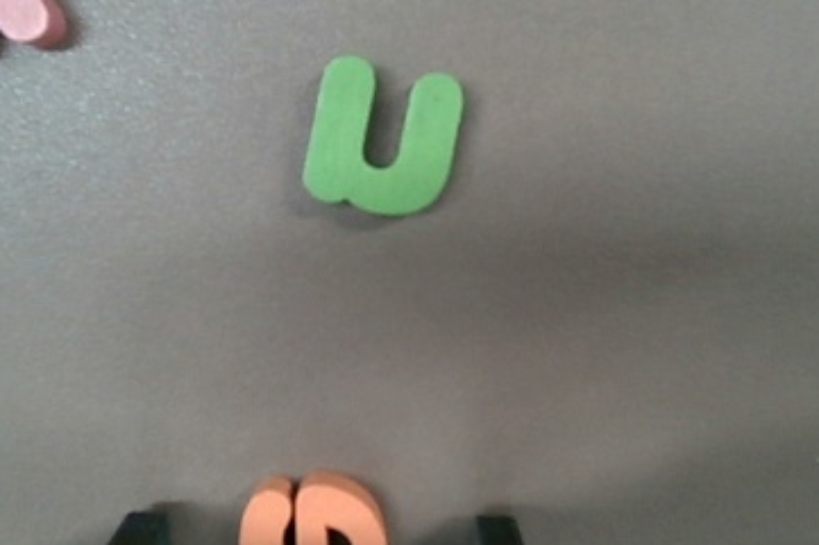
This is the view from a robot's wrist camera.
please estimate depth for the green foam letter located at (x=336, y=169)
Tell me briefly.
Maybe 14.4 cm.
